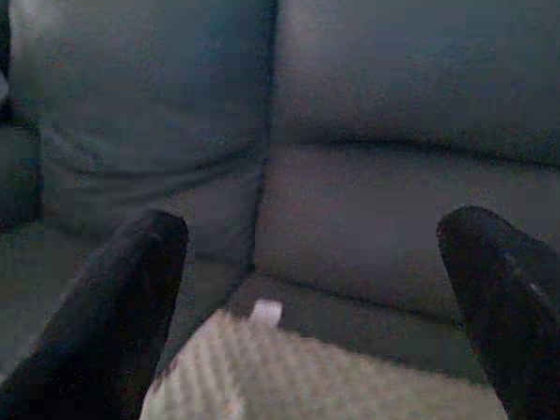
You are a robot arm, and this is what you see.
Question: How far apart are the spot at (496, 66) and the spot at (172, 88) in real space, point to point in mm? Just the number.
Answer: 431

Question: How far apart are the spot at (550, 301) and the spot at (229, 190) in real space, point to point in mm? Just the number.
Answer: 573

Question: How far apart are the spot at (80, 69) and the spot at (21, 17) in real space, point to point in mm? Just the number.
Answer: 158

Question: quick check: the spot at (550, 301) or the spot at (229, 190) closer to cam?
Answer: spot at (550, 301)

Question: At what distance from the camera does the spot at (496, 66) appear in mm? Just the number.
Answer: 436

Question: So how far away from us is the spot at (172, 88) in this picture in mm? Just the number.
Answer: 562

Question: camera to the spot at (80, 69) distance pls
Use mm. Just the number.
Answer: 580

